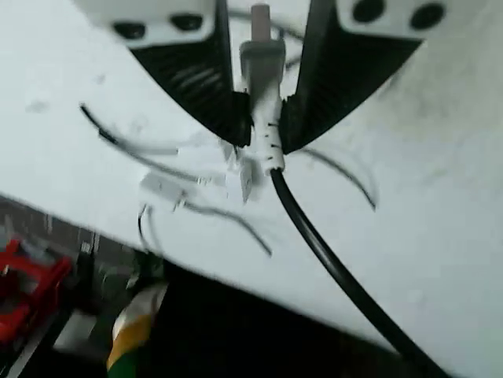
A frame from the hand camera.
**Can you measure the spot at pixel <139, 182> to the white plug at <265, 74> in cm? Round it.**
That's roughly 35 cm.

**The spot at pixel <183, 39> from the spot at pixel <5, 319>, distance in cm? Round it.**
Around 176 cm, point to point.

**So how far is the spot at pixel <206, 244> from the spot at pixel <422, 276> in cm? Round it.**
Close to 30 cm.

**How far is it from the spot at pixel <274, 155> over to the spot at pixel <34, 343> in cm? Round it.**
182 cm or so.

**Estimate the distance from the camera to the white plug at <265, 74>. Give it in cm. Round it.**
The camera is 13 cm from the white plug at <265, 74>.

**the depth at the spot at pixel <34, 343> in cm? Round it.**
Approximately 153 cm.

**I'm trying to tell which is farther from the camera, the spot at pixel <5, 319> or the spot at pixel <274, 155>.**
My answer is the spot at pixel <5, 319>.

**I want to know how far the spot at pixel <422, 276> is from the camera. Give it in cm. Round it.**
49 cm from the camera.

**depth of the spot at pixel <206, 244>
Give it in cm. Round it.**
Depth: 50 cm.

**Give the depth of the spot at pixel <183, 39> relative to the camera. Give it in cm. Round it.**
Approximately 8 cm.

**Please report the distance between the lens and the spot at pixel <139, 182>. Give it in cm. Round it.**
The depth is 44 cm.

